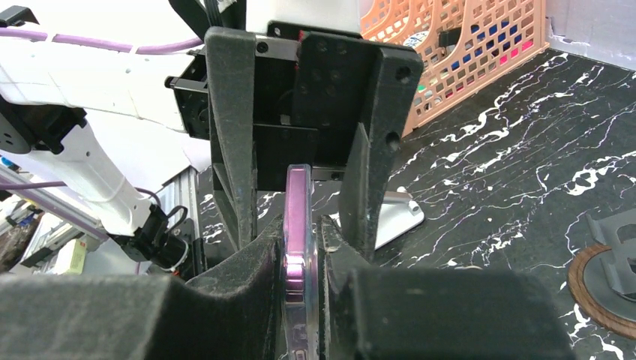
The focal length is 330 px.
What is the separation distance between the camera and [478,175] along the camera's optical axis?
449 millimetres

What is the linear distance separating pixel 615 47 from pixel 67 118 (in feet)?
2.423

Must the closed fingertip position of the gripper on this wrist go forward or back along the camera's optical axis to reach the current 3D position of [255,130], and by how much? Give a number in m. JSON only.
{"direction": "forward", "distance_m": 0.029}

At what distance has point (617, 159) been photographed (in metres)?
0.376

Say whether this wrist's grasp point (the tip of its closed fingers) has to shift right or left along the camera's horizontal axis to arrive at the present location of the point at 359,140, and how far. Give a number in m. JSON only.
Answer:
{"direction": "right", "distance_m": 0.029}

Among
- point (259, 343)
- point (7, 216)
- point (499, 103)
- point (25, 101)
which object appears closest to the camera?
point (259, 343)

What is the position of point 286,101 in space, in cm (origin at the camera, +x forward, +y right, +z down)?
(17.7, -1.7, -4.4)

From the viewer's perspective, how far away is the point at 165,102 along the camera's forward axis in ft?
0.907

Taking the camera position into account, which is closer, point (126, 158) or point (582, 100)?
point (582, 100)

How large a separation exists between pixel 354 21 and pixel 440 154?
0.382 m

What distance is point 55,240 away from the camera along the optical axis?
92.2cm

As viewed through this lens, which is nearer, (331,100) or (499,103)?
(331,100)

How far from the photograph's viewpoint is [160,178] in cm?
85.7

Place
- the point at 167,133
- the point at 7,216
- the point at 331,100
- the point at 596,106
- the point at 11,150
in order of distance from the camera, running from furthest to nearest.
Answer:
the point at 7,216, the point at 167,133, the point at 596,106, the point at 11,150, the point at 331,100

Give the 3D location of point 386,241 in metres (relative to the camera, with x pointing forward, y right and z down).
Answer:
(0.443, 0.093, 0.080)

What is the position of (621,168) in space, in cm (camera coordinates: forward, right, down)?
(36.8, 34.7, -1.7)

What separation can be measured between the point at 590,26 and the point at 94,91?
0.655m

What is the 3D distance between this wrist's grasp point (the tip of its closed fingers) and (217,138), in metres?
0.068

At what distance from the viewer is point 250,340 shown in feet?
0.201

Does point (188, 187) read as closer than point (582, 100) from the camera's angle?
No

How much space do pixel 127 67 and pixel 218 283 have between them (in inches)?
10.69

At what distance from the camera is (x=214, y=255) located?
0.604 m

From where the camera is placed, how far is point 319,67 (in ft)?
0.530

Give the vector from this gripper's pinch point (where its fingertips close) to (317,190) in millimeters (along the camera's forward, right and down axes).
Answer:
(431, 6, -5)

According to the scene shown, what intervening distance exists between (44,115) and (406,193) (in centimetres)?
44.2

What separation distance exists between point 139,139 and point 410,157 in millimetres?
637

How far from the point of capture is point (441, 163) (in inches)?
19.35
